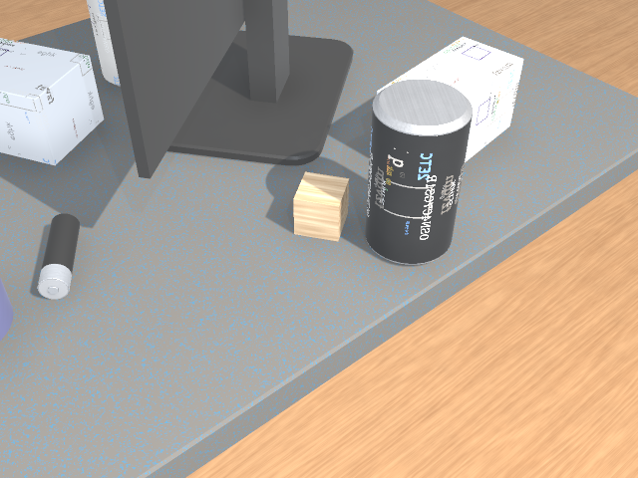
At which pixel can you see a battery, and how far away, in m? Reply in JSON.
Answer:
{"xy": [59, 257], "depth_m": 0.527}

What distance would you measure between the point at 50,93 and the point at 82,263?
157mm

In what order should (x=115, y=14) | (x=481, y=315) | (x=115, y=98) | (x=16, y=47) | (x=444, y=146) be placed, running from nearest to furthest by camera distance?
1. (x=115, y=14)
2. (x=444, y=146)
3. (x=16, y=47)
4. (x=115, y=98)
5. (x=481, y=315)

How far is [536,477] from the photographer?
1.318 m

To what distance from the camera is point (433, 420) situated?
1405 mm

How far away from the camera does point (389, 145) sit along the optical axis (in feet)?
1.593

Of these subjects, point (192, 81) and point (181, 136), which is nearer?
point (192, 81)

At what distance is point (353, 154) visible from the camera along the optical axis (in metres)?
0.654

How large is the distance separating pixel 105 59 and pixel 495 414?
3.345ft

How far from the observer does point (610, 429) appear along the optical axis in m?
1.391

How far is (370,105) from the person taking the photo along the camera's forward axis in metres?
0.714

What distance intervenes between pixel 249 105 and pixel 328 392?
87.2cm

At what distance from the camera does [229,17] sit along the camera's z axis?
0.607m

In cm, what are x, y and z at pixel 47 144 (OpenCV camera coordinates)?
(-22.8, -7.9, 62.6)

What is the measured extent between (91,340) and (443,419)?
3.364ft

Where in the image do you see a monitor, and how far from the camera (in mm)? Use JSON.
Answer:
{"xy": [229, 107], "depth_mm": 693}

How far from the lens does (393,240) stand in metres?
0.534

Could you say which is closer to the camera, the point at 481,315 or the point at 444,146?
the point at 444,146

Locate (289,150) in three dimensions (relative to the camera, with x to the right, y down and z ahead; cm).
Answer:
(-2.5, -7.6, 64.1)
